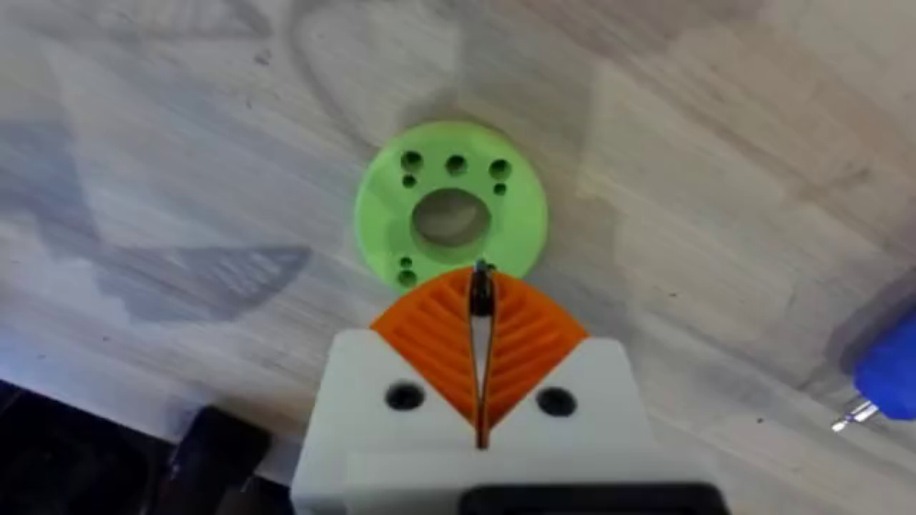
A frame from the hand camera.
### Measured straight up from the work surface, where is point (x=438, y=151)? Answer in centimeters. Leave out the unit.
2.0

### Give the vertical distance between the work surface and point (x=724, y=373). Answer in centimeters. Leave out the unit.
0.0

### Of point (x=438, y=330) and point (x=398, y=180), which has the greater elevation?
point (x=438, y=330)

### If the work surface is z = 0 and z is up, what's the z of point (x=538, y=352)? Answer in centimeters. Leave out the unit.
13.5

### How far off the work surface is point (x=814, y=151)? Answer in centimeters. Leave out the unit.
0.0

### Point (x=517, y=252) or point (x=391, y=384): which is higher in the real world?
point (x=391, y=384)

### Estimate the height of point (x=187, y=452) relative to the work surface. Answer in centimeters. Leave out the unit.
2.4

